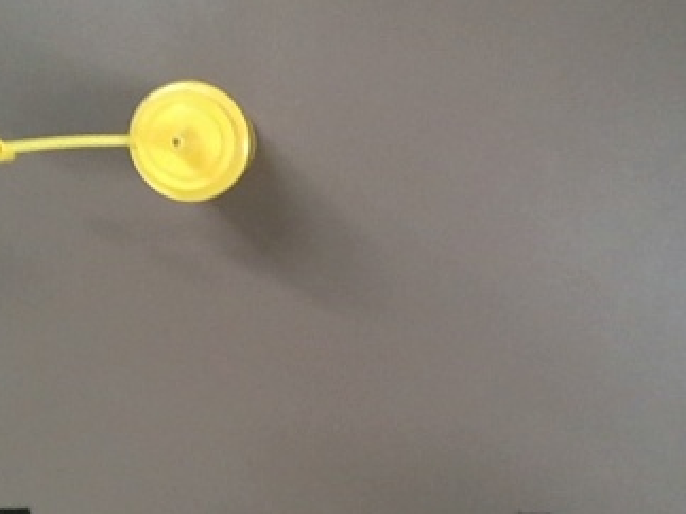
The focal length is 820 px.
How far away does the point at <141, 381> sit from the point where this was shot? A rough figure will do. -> The point at <141, 381> lies at roughly 19 in from the camera.
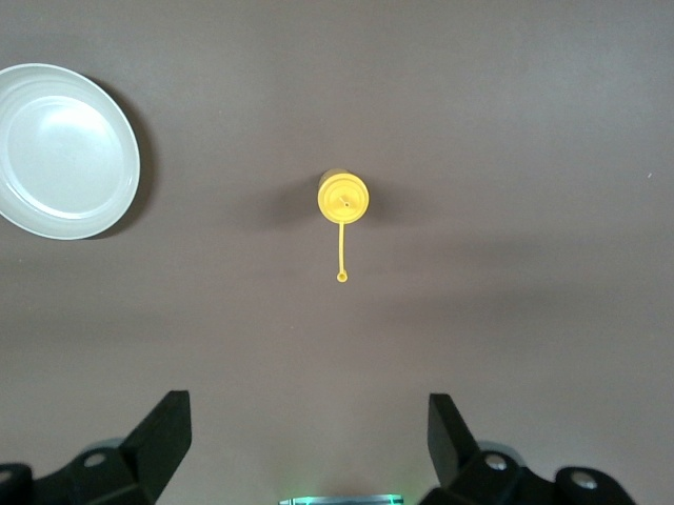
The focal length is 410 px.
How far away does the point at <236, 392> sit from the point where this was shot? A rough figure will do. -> The point at <236, 392> lies at roughly 23 in from the camera.
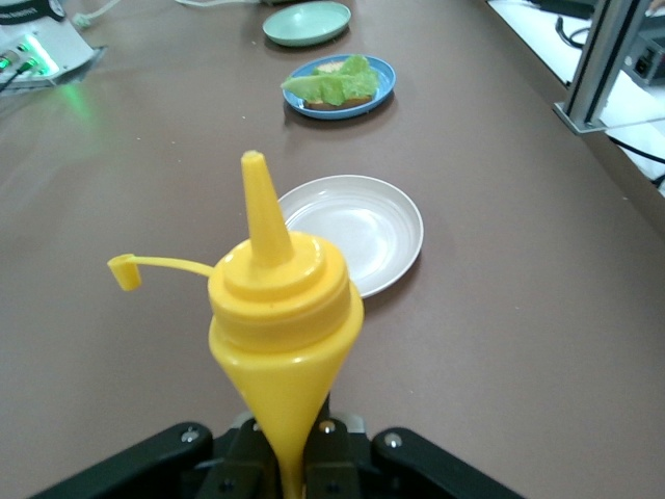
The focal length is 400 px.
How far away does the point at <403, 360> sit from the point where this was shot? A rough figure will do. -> The point at <403, 360> lies at roughly 15 in from the camera.
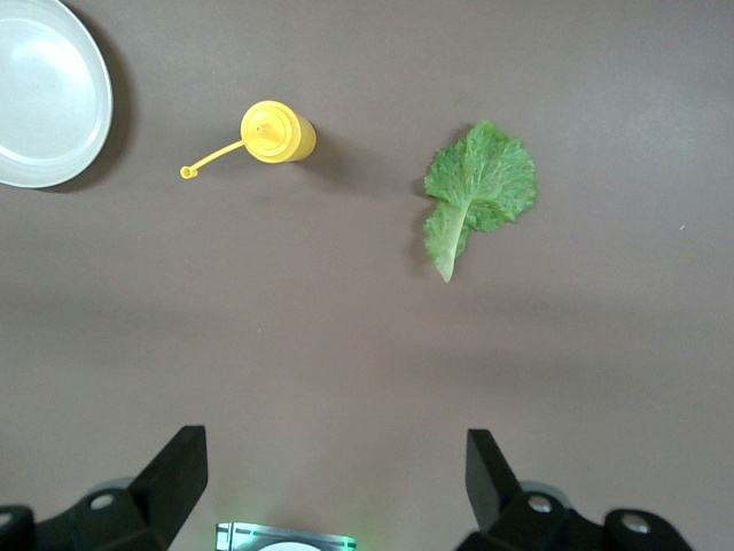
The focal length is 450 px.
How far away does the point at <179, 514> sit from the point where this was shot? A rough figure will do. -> The point at <179, 514> lies at roughly 5 in from the camera.
